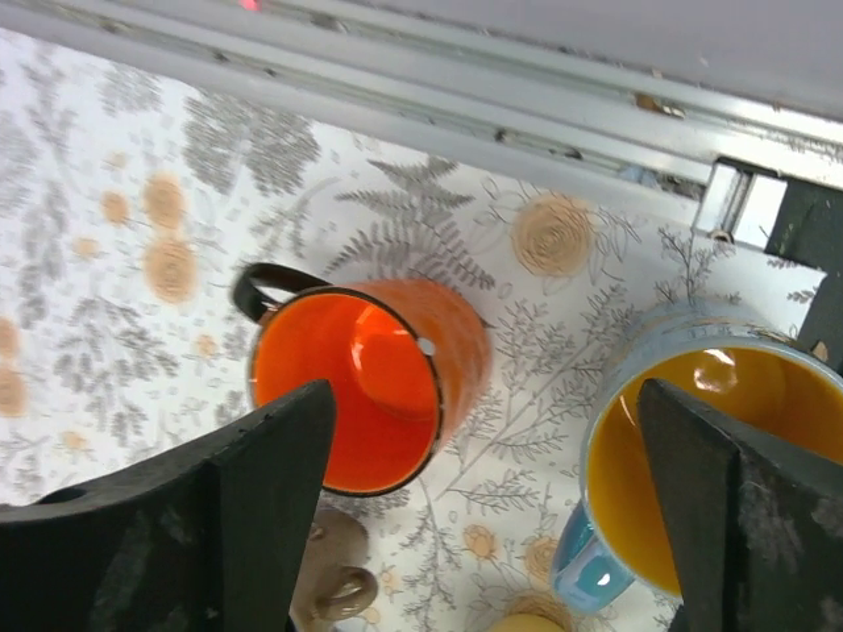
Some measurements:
If every pixel's y is replaced by the image height minus y, which side of the mug at (x=403, y=404) does the blue-grey handle at (x=589, y=578) land on, right or left? -> right
Panning a tight window horizontally from the blue-grey handle at (x=589, y=578) toward the mug at (x=403, y=404): is that a pan to the right or left? -> left
